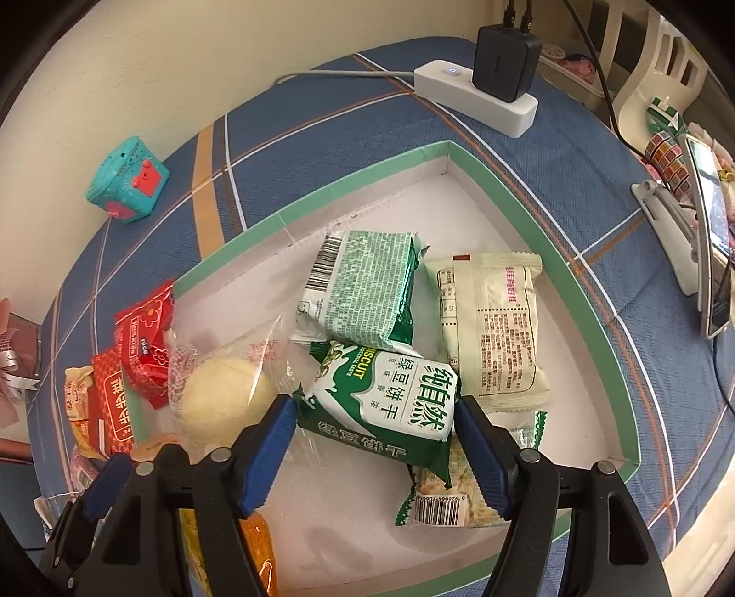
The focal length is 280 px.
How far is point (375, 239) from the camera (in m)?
0.145
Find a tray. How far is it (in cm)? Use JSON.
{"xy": [338, 542], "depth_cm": 13.1}
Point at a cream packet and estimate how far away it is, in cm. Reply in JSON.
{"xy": [486, 291], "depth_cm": 13.3}
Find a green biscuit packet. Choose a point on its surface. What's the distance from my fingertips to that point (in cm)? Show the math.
Where the fingertips would meet: pixel (374, 401), depth ~ 12.9 cm
Green biscuit packet: pixel (389, 405), depth ~ 10.8 cm
Forward = object depth - fingertip depth = 10.8 - 12.9 = -2.1 cm
Right of the fingertips ~ 0.6 cm
Down from the fingertips ~ -0.5 cm
Distance = sqrt(forward**2 + right**2 + down**2) = sqrt((-2.1)**2 + 0.6**2 + (-0.5)**2) = 2.2 cm
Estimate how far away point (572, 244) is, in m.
0.153
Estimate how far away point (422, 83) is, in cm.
19.3
